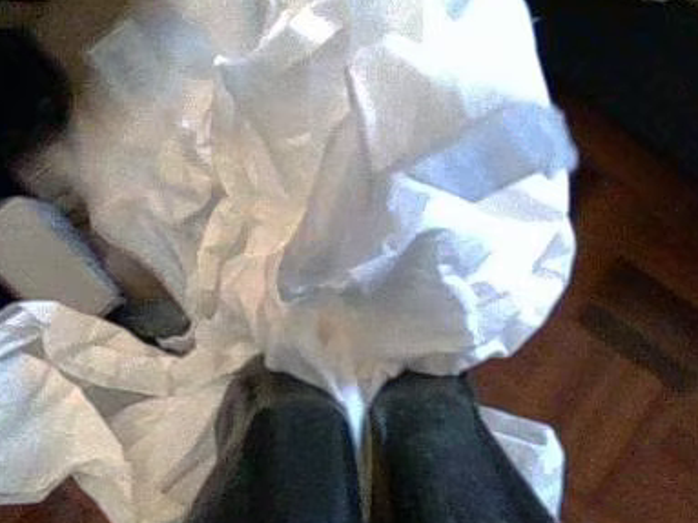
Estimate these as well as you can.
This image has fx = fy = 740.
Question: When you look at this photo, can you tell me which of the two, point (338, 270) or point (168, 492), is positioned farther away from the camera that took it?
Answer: point (168, 492)

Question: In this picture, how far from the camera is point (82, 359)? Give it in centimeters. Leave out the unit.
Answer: 10.9

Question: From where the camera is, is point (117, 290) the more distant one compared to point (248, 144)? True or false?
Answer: True.

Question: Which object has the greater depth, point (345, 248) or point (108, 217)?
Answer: point (108, 217)

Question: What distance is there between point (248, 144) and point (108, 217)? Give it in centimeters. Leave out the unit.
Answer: 3.0

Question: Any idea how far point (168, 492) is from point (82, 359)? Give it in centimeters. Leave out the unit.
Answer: 2.5

